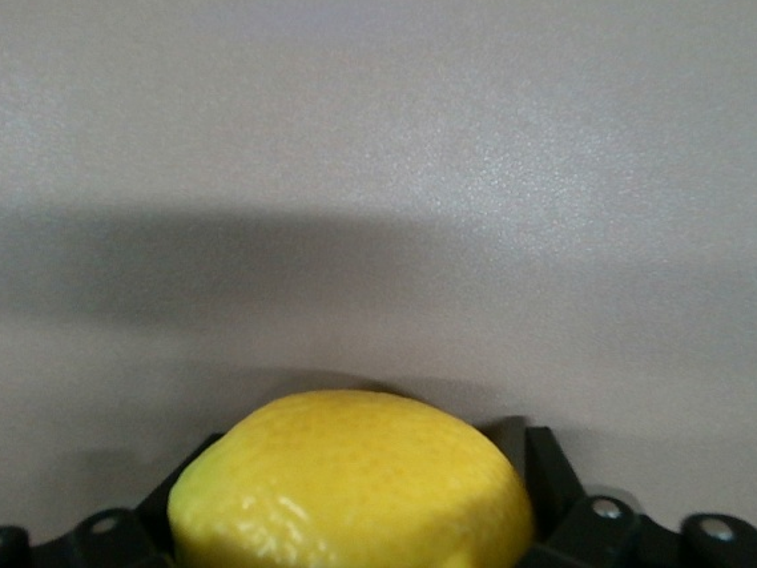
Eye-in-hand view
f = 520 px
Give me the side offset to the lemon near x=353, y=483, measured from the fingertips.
0.3 centimetres to the left

